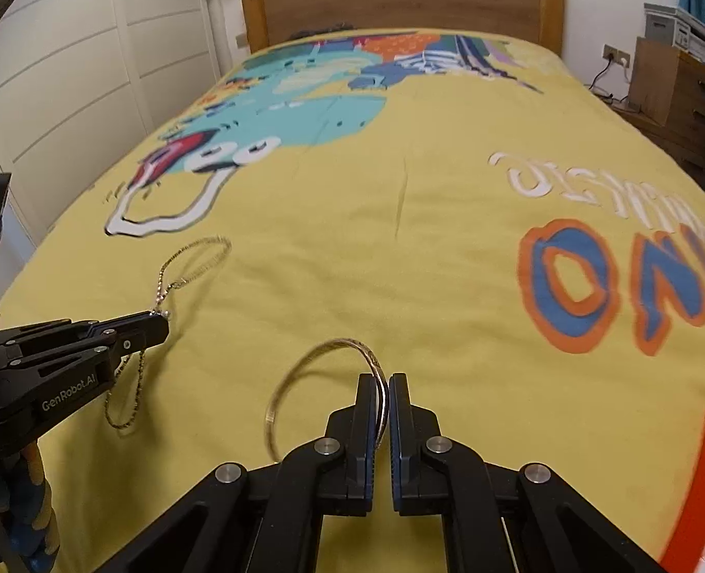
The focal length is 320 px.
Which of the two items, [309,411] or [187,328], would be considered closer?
[309,411]

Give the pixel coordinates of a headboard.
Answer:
[400, 1]

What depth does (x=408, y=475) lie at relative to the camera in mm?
68

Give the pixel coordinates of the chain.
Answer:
[194,259]

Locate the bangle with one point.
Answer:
[289, 380]

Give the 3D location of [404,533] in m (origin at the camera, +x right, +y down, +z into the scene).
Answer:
(0.019, 0.103, 0.102)

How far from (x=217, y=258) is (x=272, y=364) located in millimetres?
117

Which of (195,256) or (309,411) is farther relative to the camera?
(195,256)

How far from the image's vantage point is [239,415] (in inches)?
5.95

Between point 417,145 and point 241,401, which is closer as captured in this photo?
point 241,401

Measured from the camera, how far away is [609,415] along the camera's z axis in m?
0.115

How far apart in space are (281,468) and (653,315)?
0.235 m

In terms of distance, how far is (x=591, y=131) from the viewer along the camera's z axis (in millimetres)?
385

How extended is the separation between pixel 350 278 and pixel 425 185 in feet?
0.401

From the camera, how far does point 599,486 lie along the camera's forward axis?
94 mm

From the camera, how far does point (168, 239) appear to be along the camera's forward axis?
0.908 ft

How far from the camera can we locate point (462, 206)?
0.779 feet

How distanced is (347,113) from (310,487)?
0.498 metres

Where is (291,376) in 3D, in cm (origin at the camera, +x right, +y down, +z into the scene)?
(-3.3, 4.8, 16.3)

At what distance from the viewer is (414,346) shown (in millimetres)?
163
